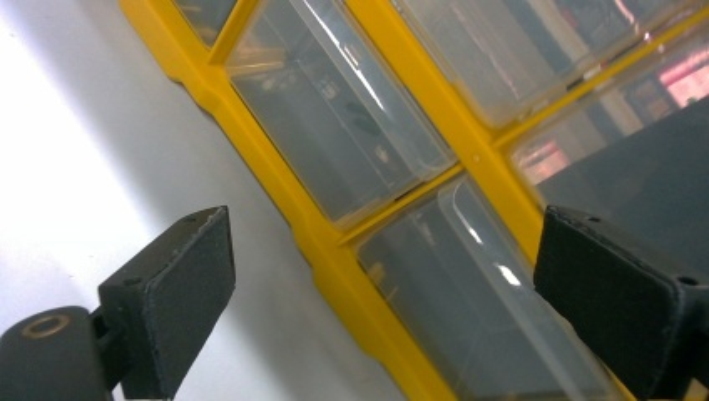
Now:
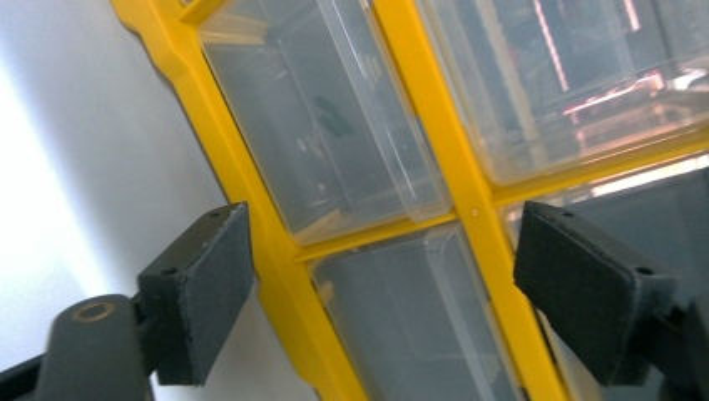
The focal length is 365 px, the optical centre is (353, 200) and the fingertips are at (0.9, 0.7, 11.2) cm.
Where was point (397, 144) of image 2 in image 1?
[390, 112]
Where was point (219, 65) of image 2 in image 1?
[247, 92]
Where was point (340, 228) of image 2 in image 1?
[372, 207]
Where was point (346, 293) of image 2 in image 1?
[393, 267]
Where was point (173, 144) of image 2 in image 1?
[222, 165]
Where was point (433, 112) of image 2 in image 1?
[416, 76]
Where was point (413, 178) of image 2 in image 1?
[411, 138]
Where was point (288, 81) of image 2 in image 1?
[312, 92]
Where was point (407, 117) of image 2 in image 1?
[394, 87]
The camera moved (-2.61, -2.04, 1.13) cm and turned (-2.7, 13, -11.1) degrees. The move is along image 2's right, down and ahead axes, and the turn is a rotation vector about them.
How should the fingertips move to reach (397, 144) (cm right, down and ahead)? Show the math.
Match in image 1: (390, 112)
Lens distortion: small
Without the rotation = (390, 112) rotated by (2.7, -13, 11.1) degrees = (325, 95)
Parallax in x = 325 − 397 = -72 px
Pixels from centre = 325 − 353 = -28 px
Depth = (focal length × move right − pixels from centre × move ahead) / parallax = (365 × (-2.61) − (-28) × 1.13) / (-72) = (-952.65 − (-31.64)) / (-72) = -921.01 / (-72) = 12.8 cm
Right of the camera = (x − centre x) × depth / focal length = (397 − 353) × 12.8 / 365 = 1.5 cm
Down from the camera = (y − centre y) × depth / focal length = (144 − 200) × 12.8 / 365 = -2.0 cm
From the fingertips = (right, down, depth) − fingertips = (1.5, -2.0, 12.8) − (0.9, 0.7, 11.2) = (0.6, -2.7, 1.6) cm
Would the fingertips close on that exact spot? no
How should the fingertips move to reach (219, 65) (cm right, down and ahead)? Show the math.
Match in image 1: (247, 92)
Lens distortion: small
Without the rotation = (247, 92) rotated by (2.7, -13, 11.1) degrees = (175, 33)
Parallax in x = 175 − 219 = -44 px
Pixels from centre = 175 − 353 = -178 px
Depth = (focal length × move right − pixels from centre × move ahead) / parallax = (365 × (-2.61) − (-178) × 1.13) / (-44) = (-952.65 − (-201.14)) / (-44) = -751.51 / (-44) = 17.1 cm
Right of the camera = (x − centre x) × depth / focal length = (219 − 353) × 17.1 / 365 = -6.3 cm
Down from the camera = (y − centre y) × depth / focal length = (65 − 200) × 17.1 / 365 = -6.3 cm
From the fingertips = (right, down, depth) − fingertips = (-6.3, -6.3, 17.1) − (0.9, 0.7, 11.2) = (-7.2, -7.0, 5.9) cm
Would the fingertips close on that exact spot? no
